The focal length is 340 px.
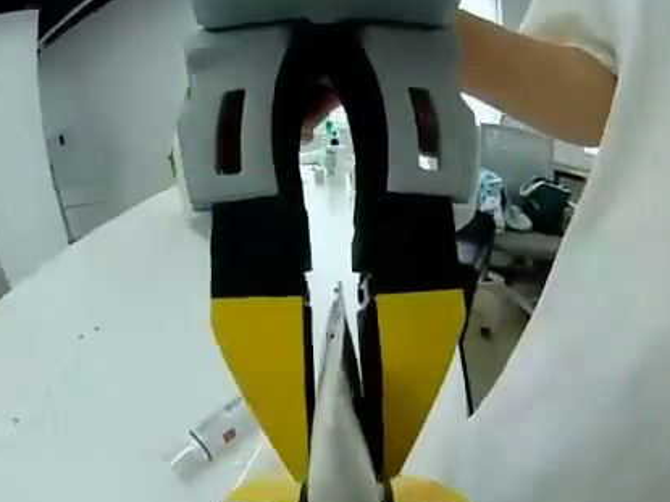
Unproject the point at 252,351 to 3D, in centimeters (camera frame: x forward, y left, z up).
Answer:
(9.1, 2.3, -2.8)

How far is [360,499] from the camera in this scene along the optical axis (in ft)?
0.214

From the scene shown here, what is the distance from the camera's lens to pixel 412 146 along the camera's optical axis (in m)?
0.096

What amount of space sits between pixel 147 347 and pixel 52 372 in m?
0.186

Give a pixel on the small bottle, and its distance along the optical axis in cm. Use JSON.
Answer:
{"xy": [213, 436], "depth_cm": 27.6}

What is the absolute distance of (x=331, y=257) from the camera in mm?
660

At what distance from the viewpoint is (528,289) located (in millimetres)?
1688

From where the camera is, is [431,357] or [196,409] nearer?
[431,357]

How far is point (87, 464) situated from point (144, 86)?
2.877 m

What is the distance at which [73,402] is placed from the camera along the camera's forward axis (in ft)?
1.070

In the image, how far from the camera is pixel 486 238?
3.865 ft

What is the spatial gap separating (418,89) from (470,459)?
1.018 ft

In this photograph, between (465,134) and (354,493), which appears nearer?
(354,493)

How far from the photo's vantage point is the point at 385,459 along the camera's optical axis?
3.26 inches

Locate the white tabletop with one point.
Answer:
[52,455]

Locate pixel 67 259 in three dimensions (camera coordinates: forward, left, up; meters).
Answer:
(0.801, 0.807, 0.020)

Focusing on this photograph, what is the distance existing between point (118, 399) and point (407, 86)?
446 mm

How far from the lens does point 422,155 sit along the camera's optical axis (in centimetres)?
10.0

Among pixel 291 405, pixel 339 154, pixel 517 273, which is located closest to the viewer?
pixel 291 405
